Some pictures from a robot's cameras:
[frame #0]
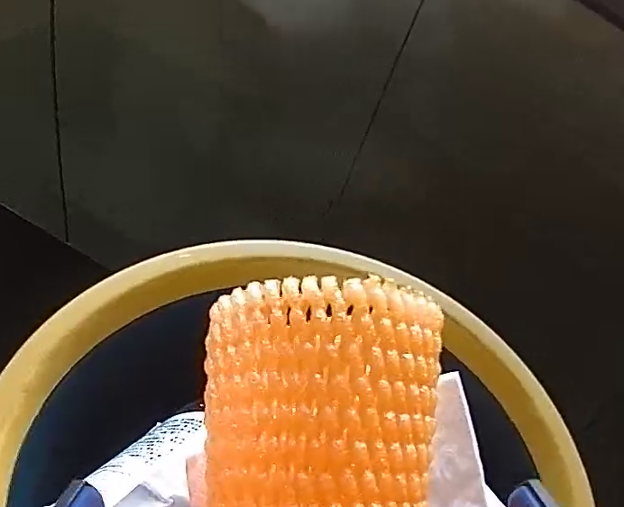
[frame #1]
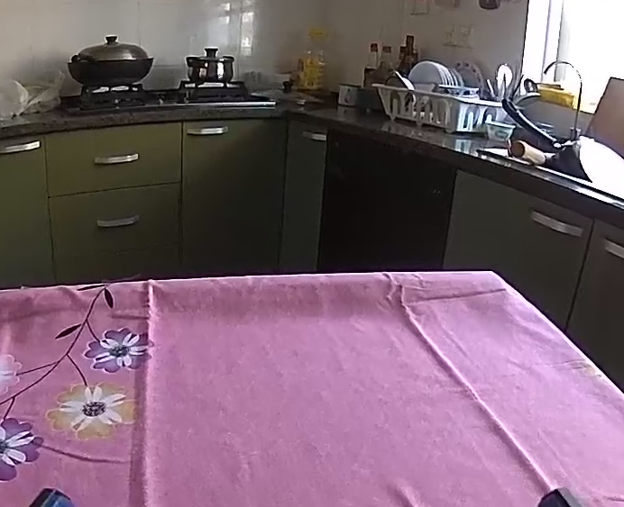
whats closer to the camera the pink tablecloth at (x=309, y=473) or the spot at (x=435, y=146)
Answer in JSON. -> {"value": "pink tablecloth at (x=309, y=473)"}
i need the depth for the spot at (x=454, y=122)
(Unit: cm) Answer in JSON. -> {"value_cm": 161.7}
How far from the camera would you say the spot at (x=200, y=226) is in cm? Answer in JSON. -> {"value_cm": 199.3}
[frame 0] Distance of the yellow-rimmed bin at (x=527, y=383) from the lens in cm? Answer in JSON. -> {"value_cm": 21.8}
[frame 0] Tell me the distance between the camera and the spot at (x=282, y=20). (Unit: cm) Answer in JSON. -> {"value_cm": 47.7}
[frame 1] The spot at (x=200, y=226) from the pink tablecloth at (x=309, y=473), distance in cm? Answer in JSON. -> {"value_cm": 171.1}
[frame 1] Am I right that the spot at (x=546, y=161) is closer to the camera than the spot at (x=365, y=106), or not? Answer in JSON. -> {"value": true}
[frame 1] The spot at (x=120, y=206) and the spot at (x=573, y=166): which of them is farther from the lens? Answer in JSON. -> {"value": "spot at (x=120, y=206)"}
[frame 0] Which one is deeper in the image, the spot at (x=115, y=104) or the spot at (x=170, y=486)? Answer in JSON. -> {"value": "spot at (x=115, y=104)"}
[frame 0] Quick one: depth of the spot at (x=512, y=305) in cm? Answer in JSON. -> {"value_cm": 56.9}
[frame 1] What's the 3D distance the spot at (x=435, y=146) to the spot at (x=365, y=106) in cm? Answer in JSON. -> {"value_cm": 82.7}
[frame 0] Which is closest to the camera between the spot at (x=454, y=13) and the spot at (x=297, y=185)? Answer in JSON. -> {"value": "spot at (x=454, y=13)"}
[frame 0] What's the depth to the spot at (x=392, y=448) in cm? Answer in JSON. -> {"value_cm": 13.0}
